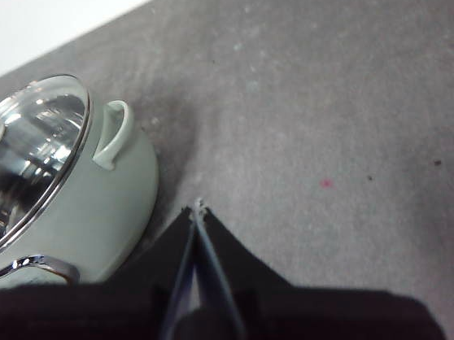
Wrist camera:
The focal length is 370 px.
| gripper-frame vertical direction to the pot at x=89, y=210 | Down. |
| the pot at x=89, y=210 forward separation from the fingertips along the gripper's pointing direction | 18.3 centimetres. |
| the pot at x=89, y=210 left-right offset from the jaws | Left 10.3 centimetres. |
